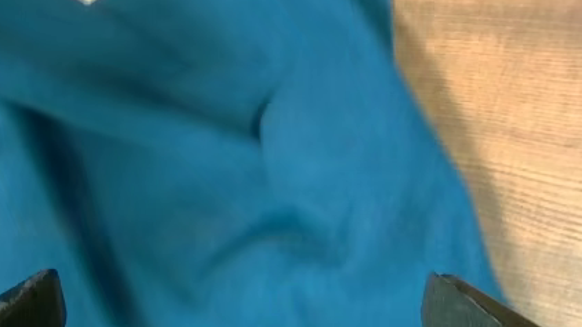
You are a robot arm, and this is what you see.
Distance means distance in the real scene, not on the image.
distance from the spot at pixel (228, 169) to the spot at pixel (510, 214)?
0.150 m
Between the spot at pixel (577, 126) and the spot at pixel (436, 286), what's closest to the camera?
the spot at pixel (436, 286)
How far is the spot at pixel (284, 57) from where the picture was taken?
0.259 m
Which of the spot at pixel (510, 214) and the spot at pixel (71, 243) is the camera farther from?
the spot at pixel (71, 243)
